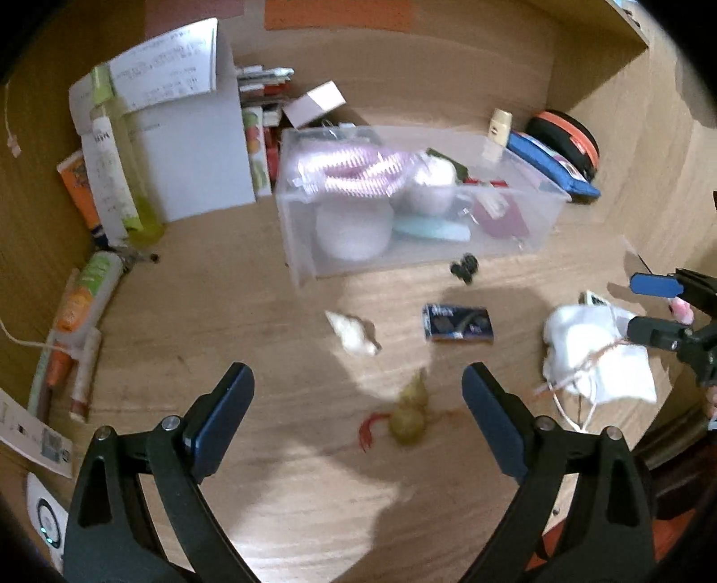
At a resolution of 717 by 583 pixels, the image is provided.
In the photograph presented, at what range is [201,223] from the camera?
27.0cm

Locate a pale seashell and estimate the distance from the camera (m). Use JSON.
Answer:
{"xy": [352, 334], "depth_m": 0.167}

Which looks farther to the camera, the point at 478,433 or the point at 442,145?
the point at 442,145

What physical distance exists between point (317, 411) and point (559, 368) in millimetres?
155

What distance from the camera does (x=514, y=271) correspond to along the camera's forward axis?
0.23m

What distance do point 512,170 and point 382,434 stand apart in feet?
1.00

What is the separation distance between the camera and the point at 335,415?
143mm

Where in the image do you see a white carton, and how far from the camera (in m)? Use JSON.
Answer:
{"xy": [197, 148], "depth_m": 0.229}

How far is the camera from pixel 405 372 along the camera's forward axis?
16.3 cm

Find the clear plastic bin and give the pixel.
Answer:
(314, 251)

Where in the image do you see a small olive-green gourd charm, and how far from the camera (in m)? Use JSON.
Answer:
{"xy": [410, 415], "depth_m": 0.129}

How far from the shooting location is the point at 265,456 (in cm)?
12.4

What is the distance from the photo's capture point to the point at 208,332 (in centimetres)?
17.6

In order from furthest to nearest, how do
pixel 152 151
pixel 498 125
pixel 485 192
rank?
pixel 498 125 > pixel 152 151 > pixel 485 192

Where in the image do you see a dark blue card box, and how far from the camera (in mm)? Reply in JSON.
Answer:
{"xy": [457, 323], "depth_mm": 180}

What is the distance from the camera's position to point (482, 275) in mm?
223

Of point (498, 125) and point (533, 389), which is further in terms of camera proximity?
point (498, 125)

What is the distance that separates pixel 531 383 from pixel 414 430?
94 millimetres

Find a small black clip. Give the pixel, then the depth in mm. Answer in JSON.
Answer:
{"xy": [464, 267], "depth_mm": 212}

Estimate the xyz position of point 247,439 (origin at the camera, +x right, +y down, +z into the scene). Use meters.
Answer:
(-0.062, 0.084, 0.129)

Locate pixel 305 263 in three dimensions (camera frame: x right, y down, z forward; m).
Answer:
(-0.038, -0.020, 0.196)

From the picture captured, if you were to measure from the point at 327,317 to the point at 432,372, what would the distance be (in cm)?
7.6

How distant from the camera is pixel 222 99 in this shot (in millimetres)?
198
